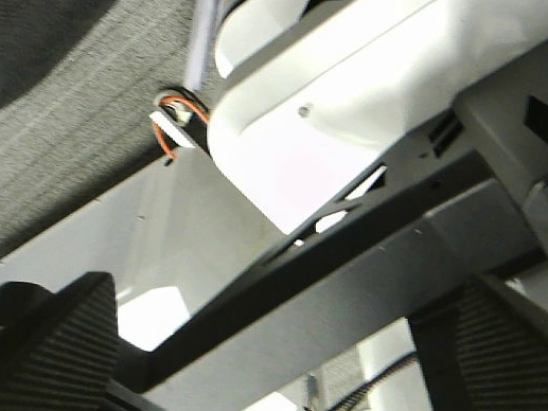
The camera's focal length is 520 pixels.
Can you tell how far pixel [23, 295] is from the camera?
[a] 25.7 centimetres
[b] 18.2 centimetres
[a]
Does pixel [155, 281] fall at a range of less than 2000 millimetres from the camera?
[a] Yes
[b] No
[a]
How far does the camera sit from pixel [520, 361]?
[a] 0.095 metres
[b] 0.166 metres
[a]
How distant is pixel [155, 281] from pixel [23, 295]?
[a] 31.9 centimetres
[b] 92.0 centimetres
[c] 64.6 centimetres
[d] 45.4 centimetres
[d]
